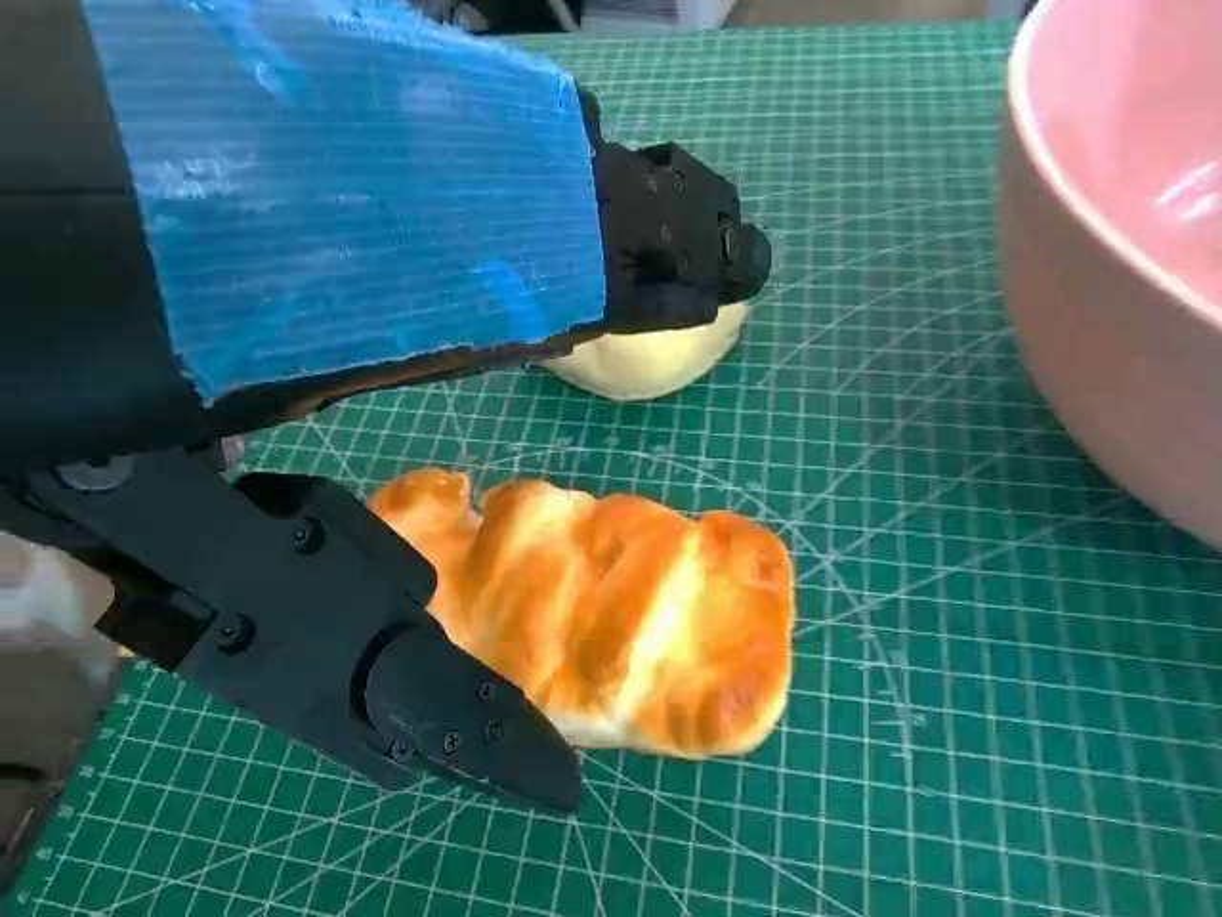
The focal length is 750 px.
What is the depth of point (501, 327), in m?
0.075
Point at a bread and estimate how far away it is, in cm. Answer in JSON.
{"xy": [621, 367], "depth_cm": 22.8}
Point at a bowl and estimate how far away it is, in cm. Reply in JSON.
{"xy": [1110, 176], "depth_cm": 22.0}
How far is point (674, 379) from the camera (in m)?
0.235
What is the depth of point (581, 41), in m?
0.384
